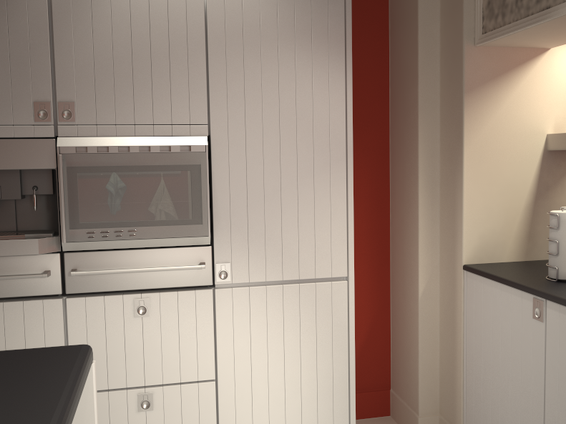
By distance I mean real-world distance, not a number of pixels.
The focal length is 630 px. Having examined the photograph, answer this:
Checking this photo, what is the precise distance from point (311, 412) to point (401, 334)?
0.88 metres

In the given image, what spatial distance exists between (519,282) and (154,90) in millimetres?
1738

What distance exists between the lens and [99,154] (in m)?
2.67

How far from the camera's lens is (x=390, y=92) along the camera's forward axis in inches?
144

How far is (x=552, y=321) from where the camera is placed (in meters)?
2.38

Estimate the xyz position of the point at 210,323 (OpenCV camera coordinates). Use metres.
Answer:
(-0.32, 0.50, 2.84)

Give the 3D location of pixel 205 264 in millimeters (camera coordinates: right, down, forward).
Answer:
(-340, 231, 2818)

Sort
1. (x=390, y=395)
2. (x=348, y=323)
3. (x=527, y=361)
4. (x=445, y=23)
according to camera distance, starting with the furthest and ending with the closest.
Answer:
(x=390, y=395) → (x=445, y=23) → (x=348, y=323) → (x=527, y=361)

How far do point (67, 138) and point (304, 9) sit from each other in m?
1.16

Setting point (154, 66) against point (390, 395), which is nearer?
point (154, 66)

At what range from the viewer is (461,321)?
312 centimetres

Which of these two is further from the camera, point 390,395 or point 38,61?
point 390,395

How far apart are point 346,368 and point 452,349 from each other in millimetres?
626

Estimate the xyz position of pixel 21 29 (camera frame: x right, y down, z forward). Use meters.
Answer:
(-1.05, -0.73, 2.60)

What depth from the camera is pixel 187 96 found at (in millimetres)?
2743

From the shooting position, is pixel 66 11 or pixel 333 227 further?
pixel 333 227

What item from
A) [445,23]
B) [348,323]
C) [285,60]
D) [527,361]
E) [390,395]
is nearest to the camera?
[527,361]

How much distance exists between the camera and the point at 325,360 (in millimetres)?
2955

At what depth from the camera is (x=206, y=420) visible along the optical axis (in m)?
2.87

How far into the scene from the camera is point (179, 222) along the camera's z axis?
276cm

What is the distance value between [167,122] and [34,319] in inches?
39.2

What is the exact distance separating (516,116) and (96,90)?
197 centimetres

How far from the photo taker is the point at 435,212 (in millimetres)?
3327
